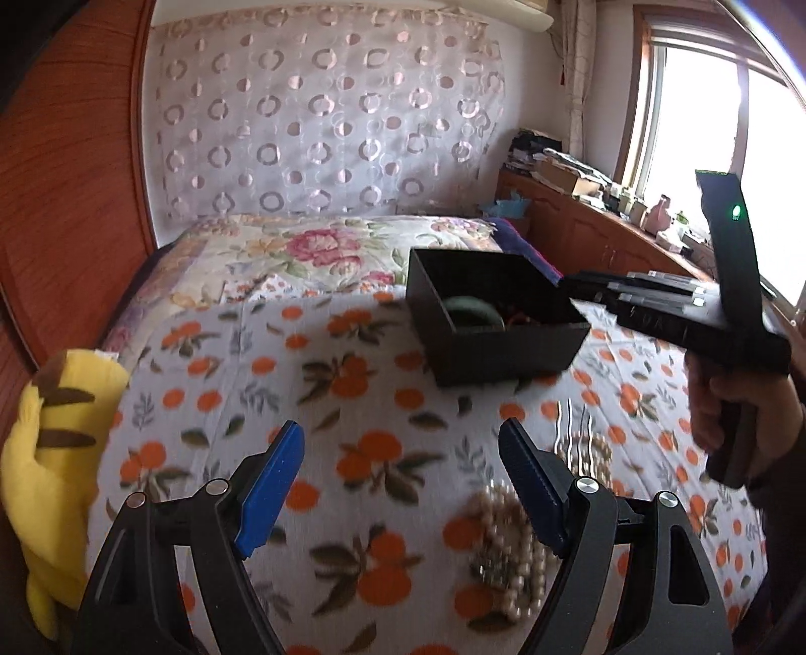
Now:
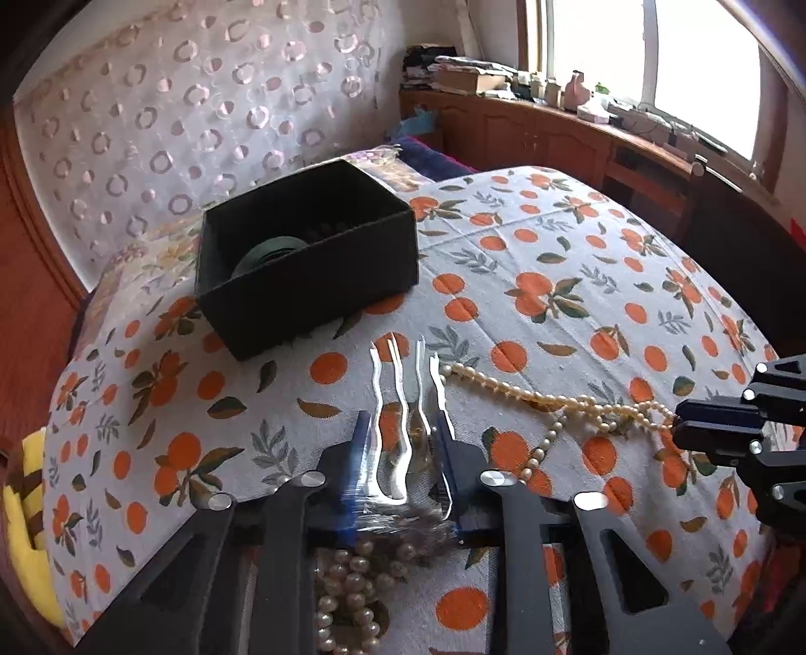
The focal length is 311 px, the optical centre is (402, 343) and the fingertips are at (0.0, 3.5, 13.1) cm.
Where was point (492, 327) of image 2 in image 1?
[608, 414]
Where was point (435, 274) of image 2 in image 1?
[574, 368]
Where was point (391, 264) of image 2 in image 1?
[564, 356]
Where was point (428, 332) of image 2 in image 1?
[573, 407]
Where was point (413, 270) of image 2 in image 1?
[569, 363]
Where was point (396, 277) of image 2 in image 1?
[562, 365]
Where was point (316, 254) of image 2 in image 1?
[532, 334]
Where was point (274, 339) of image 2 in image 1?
[470, 379]
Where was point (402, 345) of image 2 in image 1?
[558, 411]
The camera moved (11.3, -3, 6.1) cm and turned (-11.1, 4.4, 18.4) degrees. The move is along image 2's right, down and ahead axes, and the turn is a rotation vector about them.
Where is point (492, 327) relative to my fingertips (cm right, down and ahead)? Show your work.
Same point in image 1: (608, 414)
Lens distortion: too large to triangulate
Estimated depth ≈ 17.9 cm
Right of the camera ≈ 5.4 cm
Down from the camera ≈ -0.9 cm
Offset = (right, down, depth) − fingertips = (5.4, -0.9, 17.9) − (0.0, 3.5, 13.1) = (5.4, -4.4, 4.8) cm
If I closed now, would that point be between the fingertips? no
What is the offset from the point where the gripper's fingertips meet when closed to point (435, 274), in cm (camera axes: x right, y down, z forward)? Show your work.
Same point in image 1: (574, 368)
Lens distortion: too large to triangulate
Estimated depth ≈ 21.1 cm
Right of the camera = (x − centre x) × depth / focal length = (435 − 402) × 21.1 / 311 = 2.2 cm
Down from the camera = (y − centre y) × depth / focal length = (274 − 343) × 21.1 / 311 = -4.7 cm
Offset = (right, down, depth) − fingertips = (2.2, -4.7, 21.1) − (0.0, 3.5, 13.1) = (2.2, -8.2, 8.0) cm
If I closed now, would that point be between the fingertips? no
